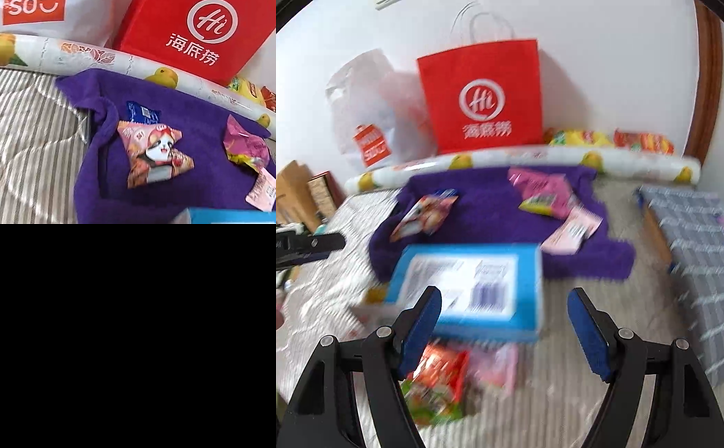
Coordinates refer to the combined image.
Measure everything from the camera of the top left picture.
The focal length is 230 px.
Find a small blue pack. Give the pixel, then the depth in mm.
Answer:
[143,111], 320 mm

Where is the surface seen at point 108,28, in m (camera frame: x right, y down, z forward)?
(-0.048, -0.144, 0.368)

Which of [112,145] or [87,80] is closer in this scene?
[112,145]

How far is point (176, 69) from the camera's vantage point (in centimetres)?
36.1

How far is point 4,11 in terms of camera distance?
0.26m

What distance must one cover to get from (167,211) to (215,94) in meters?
0.25

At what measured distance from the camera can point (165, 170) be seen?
22.0 centimetres

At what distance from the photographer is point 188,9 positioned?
33.1 cm

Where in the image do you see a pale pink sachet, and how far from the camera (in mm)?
(265, 190), 311 mm

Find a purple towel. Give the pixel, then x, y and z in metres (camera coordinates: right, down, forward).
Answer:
(203, 136), at (0.106, 0.038, 0.363)

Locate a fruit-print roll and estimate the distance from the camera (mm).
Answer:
[76, 57], 305 mm

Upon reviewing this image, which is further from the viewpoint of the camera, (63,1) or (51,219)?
(63,1)

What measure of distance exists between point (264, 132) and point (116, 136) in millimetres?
301

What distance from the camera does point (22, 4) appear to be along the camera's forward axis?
0.27 meters

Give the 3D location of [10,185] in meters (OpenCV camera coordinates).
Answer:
(-0.126, 0.064, 0.192)

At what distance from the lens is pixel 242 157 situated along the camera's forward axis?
1.039ft

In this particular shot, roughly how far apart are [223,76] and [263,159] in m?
0.18

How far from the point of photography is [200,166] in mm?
312

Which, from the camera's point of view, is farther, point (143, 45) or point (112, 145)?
point (143, 45)

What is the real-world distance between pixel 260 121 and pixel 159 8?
0.30 meters

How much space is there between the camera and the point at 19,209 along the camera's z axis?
0.18 meters

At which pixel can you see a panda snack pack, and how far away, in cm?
(156, 153), 21.9 cm

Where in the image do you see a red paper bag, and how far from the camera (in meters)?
[203, 14], 0.335 meters
